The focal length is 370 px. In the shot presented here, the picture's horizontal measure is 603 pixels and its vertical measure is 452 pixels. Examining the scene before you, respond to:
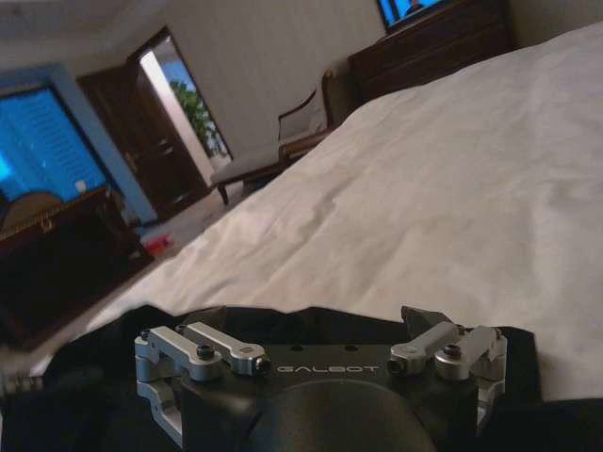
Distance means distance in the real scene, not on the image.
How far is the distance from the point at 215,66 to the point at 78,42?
1704 millimetres

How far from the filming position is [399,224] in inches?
18.60

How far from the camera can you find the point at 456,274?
1.112 ft

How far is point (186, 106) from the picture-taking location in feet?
17.120

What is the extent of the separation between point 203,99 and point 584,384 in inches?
186.74

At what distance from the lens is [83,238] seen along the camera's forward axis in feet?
9.977

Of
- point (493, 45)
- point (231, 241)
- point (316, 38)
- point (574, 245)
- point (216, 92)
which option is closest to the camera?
point (574, 245)

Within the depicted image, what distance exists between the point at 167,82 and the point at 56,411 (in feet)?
16.896

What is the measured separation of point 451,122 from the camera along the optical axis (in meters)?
0.741

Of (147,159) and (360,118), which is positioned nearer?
(360,118)

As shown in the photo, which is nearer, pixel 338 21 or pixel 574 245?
pixel 574 245

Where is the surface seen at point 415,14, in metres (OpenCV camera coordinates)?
(0.950, -1.735, 2.955)

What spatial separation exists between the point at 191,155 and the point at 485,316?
530.6 centimetres

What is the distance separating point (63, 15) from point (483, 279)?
4777mm

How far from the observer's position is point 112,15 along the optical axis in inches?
166.91

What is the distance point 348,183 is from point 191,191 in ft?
15.740

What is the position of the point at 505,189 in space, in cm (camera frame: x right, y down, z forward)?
(24.5, -4.6, 43.1)

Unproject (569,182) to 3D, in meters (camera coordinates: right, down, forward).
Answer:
(0.287, -0.049, 0.386)

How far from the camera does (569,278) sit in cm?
27.3

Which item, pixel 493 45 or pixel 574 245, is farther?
pixel 493 45

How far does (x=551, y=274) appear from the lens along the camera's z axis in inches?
11.22

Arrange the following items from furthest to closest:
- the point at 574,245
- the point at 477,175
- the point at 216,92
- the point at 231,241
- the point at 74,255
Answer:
the point at 216,92 > the point at 74,255 > the point at 231,241 > the point at 477,175 > the point at 574,245

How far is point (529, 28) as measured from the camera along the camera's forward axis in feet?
8.871
